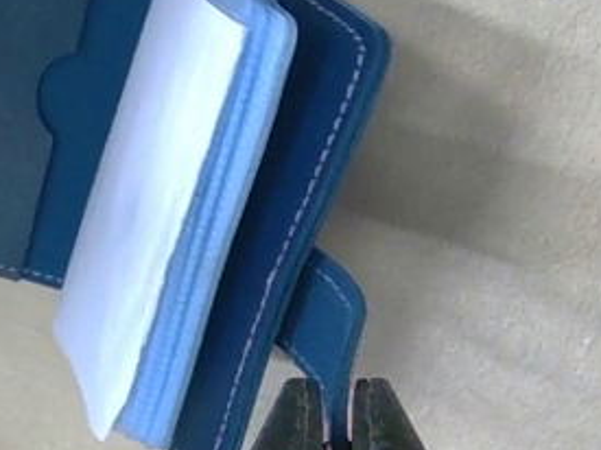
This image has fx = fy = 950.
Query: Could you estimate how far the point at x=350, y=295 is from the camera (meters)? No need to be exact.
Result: roughly 0.16 meters
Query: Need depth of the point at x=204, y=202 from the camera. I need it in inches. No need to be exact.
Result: roughly 7 inches
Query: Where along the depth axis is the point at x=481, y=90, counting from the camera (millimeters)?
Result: roughly 193 millimeters
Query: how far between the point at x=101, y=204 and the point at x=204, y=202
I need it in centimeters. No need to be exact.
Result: roughly 4 centimeters
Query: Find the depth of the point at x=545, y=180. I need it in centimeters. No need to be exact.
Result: roughly 19 centimeters
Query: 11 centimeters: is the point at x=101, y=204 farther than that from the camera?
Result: yep
